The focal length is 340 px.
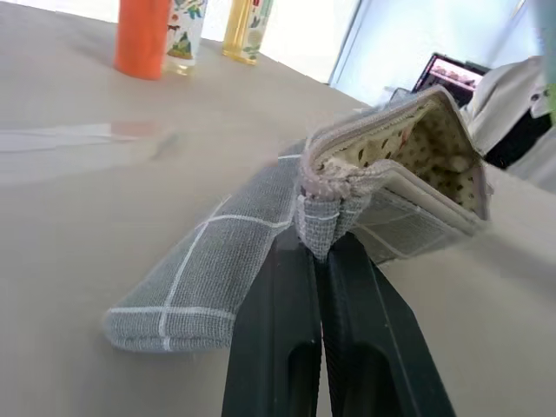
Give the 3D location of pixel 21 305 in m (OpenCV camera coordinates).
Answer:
(-0.091, 0.034, 0.120)

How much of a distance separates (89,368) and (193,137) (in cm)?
21.2

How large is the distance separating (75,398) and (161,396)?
2.5 cm

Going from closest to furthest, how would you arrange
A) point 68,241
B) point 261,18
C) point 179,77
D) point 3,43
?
point 68,241
point 3,43
point 179,77
point 261,18

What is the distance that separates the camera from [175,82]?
40.5 centimetres

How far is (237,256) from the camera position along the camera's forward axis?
4.56 inches

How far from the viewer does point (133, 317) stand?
0.116m

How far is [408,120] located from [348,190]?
8.3cm

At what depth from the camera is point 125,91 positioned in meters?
0.332

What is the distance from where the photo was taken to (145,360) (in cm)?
11.4

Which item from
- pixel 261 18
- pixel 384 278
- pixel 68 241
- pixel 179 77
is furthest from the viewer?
pixel 261 18

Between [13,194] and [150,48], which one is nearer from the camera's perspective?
[13,194]

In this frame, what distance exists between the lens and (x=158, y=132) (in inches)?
10.89

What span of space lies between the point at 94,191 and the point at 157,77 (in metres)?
0.262

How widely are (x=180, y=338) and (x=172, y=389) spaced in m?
0.017

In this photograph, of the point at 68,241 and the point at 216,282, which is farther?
the point at 68,241

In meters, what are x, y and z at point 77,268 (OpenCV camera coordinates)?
(-0.083, 0.025, 0.141)

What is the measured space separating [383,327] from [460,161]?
0.153m

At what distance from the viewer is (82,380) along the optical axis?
0.105m

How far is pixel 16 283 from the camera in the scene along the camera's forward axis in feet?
0.415

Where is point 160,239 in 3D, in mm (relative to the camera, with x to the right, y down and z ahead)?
(-59, 15, 172)

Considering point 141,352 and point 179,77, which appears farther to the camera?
point 179,77

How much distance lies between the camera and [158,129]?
28.1 cm
